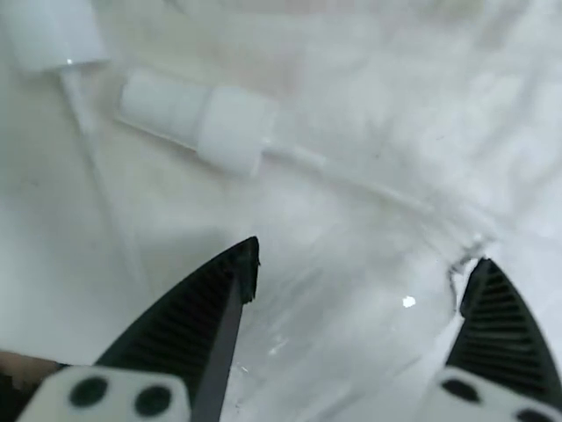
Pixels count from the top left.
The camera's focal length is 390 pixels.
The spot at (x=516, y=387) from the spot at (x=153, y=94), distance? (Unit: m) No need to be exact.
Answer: I get 0.12 m.
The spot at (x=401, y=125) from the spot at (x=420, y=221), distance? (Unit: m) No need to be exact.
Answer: I get 0.04 m.
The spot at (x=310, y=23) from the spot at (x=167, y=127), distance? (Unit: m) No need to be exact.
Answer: I get 0.06 m.
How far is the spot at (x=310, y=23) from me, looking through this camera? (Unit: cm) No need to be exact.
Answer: Somewhere near 12 cm.
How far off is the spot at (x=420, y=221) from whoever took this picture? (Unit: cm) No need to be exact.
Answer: It's about 15 cm away.
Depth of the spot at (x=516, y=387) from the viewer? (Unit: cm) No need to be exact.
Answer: The spot at (x=516, y=387) sits about 8 cm away.
